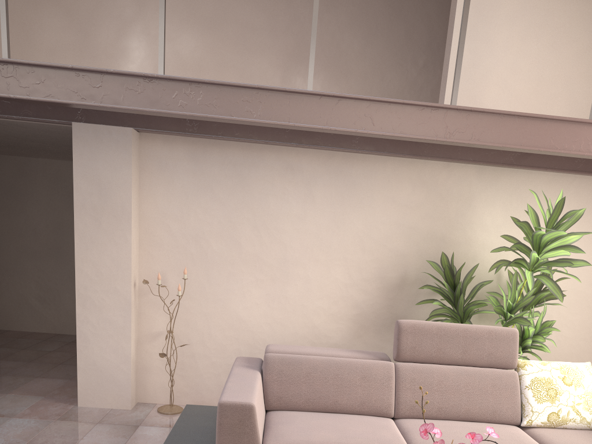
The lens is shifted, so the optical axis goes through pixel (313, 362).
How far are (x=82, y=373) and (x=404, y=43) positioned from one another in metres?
4.49

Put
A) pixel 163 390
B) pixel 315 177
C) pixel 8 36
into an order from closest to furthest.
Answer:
1. pixel 8 36
2. pixel 315 177
3. pixel 163 390

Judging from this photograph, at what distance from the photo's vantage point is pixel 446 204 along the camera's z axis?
3968 millimetres

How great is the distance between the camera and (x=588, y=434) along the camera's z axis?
3119 mm

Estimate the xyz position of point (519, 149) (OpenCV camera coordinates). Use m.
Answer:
(1.26, -1.30, 3.21)

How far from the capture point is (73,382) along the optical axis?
15.0 feet

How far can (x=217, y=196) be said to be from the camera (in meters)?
3.87

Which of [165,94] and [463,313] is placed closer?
[165,94]

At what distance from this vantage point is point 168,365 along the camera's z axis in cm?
415

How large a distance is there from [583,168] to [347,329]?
2139mm

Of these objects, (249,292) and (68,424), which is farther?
(249,292)

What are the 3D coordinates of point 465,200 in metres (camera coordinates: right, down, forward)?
(1.15, -1.22, 3.97)

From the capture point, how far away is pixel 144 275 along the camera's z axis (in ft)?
13.1

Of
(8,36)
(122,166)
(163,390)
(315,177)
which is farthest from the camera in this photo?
(163,390)

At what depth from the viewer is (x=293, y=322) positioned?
4.12 m

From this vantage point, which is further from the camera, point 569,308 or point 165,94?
point 569,308

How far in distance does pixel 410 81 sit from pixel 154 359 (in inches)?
153

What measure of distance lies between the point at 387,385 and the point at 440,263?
1.39 m

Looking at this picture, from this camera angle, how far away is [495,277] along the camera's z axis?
4.12 metres

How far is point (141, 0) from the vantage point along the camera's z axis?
5.14 m

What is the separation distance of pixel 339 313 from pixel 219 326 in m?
0.95

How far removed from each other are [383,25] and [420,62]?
0.51 metres

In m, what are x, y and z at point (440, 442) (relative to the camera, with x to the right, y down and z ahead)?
(0.42, 0.27, 1.74)
